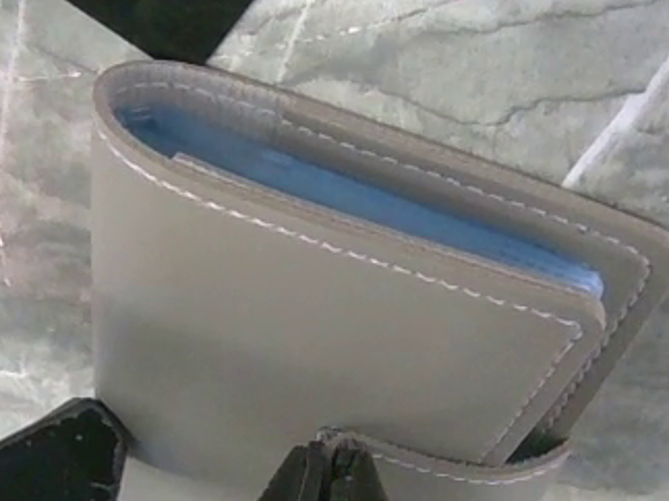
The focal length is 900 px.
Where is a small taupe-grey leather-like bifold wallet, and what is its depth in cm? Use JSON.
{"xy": [369, 290], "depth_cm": 12.5}
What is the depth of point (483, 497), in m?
0.152
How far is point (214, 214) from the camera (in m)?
0.121
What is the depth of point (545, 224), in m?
0.124
